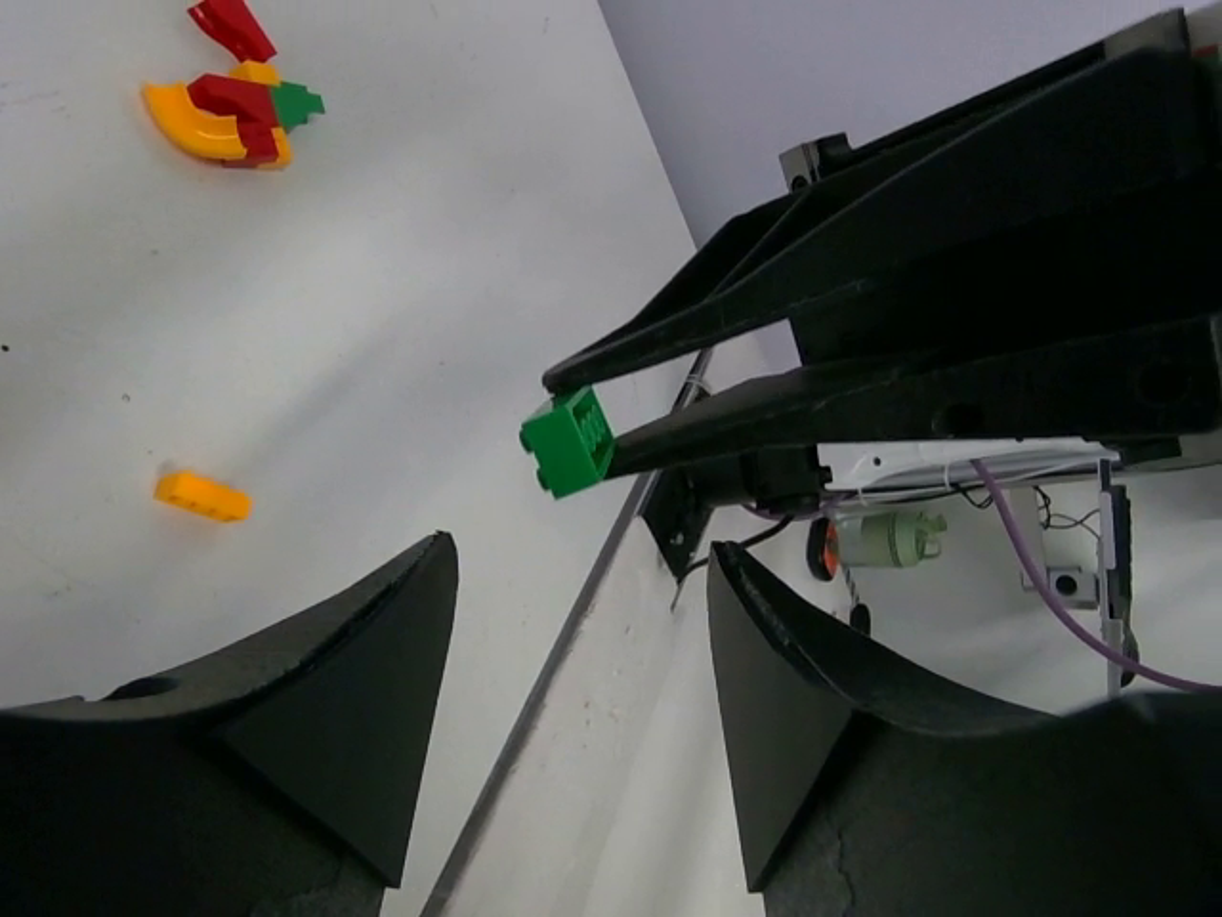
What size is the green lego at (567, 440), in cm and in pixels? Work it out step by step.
Real span ≈ 1.8 cm
Endpoints: (550, 401), (588, 485)
Apparent span = sqrt((588 - 550)^2 + (485 - 401)^2) = 92 px
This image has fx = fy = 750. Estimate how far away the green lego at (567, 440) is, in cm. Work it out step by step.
Depth = focal length * real span / apparent span = 750 * 1.8 / 92 = 14.7 cm
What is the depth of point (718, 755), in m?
0.710
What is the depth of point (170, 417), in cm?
30.5
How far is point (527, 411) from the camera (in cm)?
51.6
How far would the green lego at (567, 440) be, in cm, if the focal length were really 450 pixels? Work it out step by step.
Depth = focal length * real span / apparent span = 450 * 1.8 / 92 = 8.8 cm
